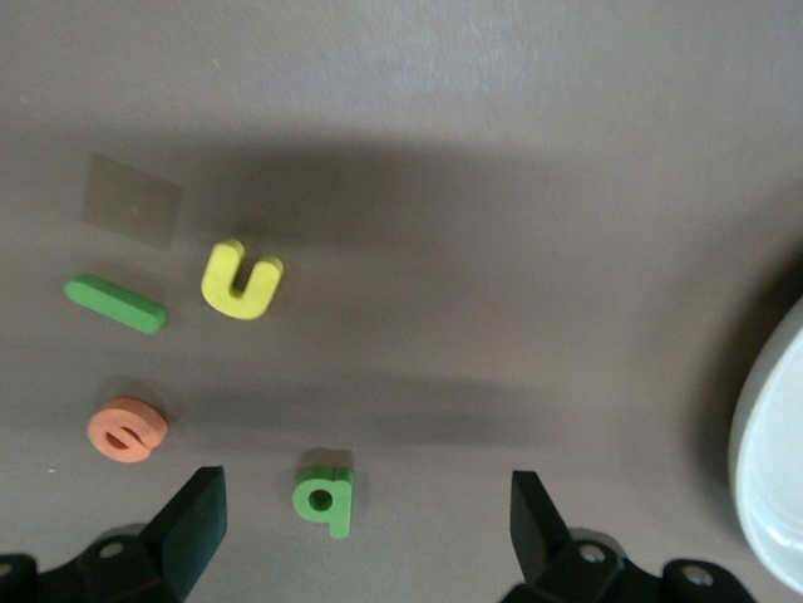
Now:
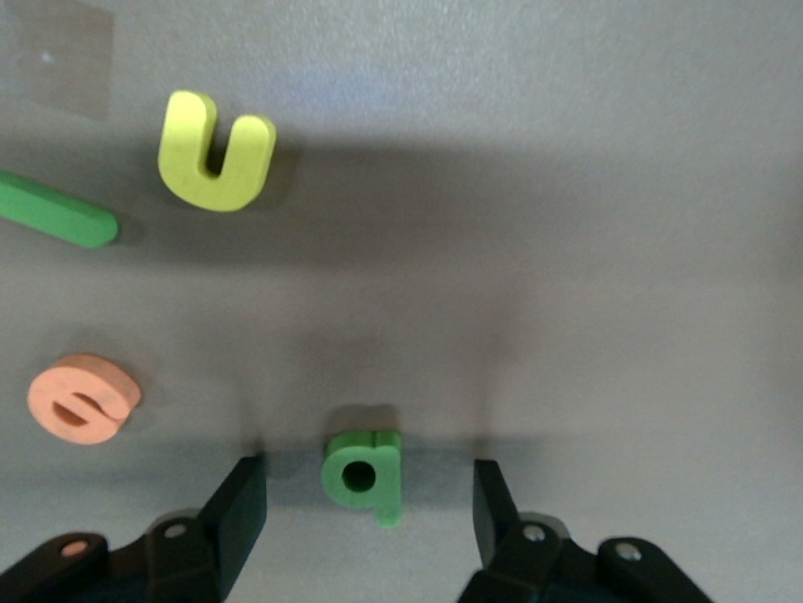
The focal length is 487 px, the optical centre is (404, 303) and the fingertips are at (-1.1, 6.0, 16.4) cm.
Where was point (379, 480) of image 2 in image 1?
[335, 504]
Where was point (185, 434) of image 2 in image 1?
[196, 459]
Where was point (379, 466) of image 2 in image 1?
[335, 494]
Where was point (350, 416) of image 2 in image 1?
[318, 456]
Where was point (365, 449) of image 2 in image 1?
[326, 481]
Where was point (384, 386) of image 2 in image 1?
[346, 437]
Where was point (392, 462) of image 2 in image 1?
[345, 492]
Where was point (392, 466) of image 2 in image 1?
[345, 495]
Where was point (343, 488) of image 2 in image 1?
[308, 507]
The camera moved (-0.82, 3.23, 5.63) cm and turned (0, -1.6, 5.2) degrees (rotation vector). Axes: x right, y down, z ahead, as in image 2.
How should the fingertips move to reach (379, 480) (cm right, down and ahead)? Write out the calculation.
Match in image 1: (335, 504)
Lens distortion: small
Corrected for the turn = (335, 504) rotated by (0, 1.6, -5.2) degrees = (367, 508)
Parallax in y = 508 - 480 = 28 px
Pixels from centre = 508 - 303 = 205 px
Depth = (focal length * move down - pixels from centre * move ahead) / parallax = (487 * 3.23 - 205 * 5.63) / 28 = (1573.01 - 1154.15) / 28 = 418.86 / 28 = 15.0 cm
Right of the camera = (x - centre x) * depth / focal length = (379 - 404) * 15.0 / 487 = -0.8 cm
Down from the camera = (y - centre y) * depth / focal length = (480 - 303) * 15.0 / 487 = 5.5 cm
Offset = (right, down, depth) - fingertips = (-0.8, 5.5, 15.0) - (-1.1, 6.0, 16.4) = (0.3, -0.5, -1.4) cm
Would the fingertips close on that exact spot? yes
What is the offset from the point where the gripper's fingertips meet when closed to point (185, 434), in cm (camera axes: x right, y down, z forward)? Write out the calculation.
Match in image 1: (196, 459)
Lens distortion: small
Corrected for the turn = (196, 459) rotated by (0, 1.6, -5.2) degrees = (227, 475)
Parallax in x = 227 - 185 = 42 px
Pixels from centre = 227 - 404 = -177 px
Depth = (focal length * move right - pixels from centre * move ahead) / parallax = (487 * (-0.82) - (-177) * 5.63) / 42 = (-399.34 - (-996.51)) / 42 = 597.17 / 42 = 14.2 cm
Right of the camera = (x - centre x) * depth / focal length = (185 - 404) * 14.2 / 487 = -6.4 cm
Down from the camera = (y - centre y) * depth / focal length = (434 - 303) * 14.2 / 487 = 3.8 cm
Offset = (right, down, depth) - fingertips = (-6.4, 3.8, 14.2) - (-1.1, 6.0, 16.4) = (-5.3, -2.2, -2.2) cm
Would the fingertips close on that exact spot? no
